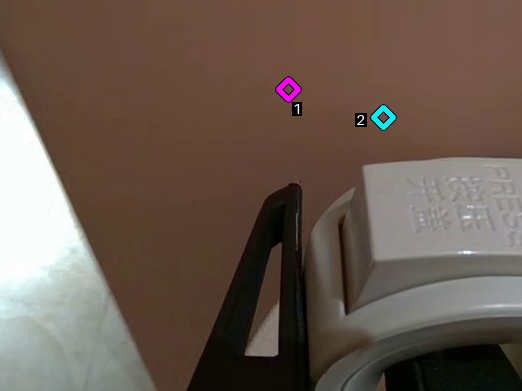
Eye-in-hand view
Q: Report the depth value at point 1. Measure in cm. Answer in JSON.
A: {"result_cm": 42.0}
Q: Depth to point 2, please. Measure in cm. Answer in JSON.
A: {"result_cm": 43.3}
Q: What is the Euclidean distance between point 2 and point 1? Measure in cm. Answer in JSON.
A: {"result_cm": 8.5}
